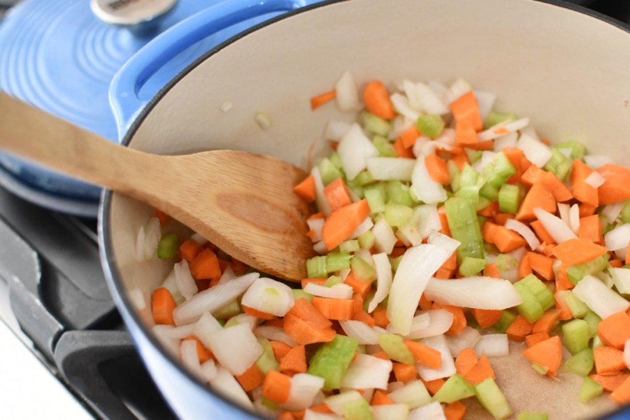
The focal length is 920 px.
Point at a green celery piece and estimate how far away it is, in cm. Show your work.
Position in the image: (464, 227)
Edge pixels: (454, 197), (474, 257)
Size in pixels = sqrt((474 - 454)^2 + (257 - 197)^2) = 63 px
True size: about 3.0 cm
Depth = focal length * true size / size in pixels = 920 * 3.0 / 63 = 43.8 cm
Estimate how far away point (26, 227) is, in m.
0.469
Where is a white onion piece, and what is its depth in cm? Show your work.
Position in the image: (474, 292)
Edge pixels: (424, 289), (522, 298)
Size in pixels = sqrt((522 - 424)^2 + (298 - 289)^2) = 98 px
True size: about 4.4 cm
Depth = focal length * true size / size in pixels = 920 * 4.4 / 98 = 41.3 cm
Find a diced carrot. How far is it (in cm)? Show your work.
Position in the image: (578, 251)
Edge pixels: (554, 253), (607, 250)
Size in pixels = sqrt((607 - 554)^2 + (253 - 250)^2) = 53 px
True size: about 2.4 cm
Depth = focal length * true size / size in pixels = 920 * 2.4 / 53 = 41.7 cm
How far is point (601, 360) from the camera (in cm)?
40.1
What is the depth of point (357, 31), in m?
0.445
